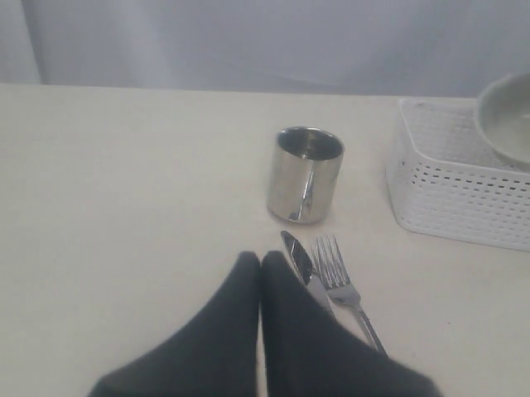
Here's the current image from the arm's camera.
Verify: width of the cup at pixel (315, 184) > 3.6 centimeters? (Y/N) Y
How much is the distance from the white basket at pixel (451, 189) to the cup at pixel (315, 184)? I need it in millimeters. about 124 millimeters
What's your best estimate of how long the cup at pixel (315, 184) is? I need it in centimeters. about 9.7 centimeters
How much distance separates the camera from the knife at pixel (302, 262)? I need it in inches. about 14.5 inches
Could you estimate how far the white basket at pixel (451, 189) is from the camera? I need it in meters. about 0.378 meters
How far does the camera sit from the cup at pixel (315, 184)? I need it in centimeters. about 38.5 centimeters
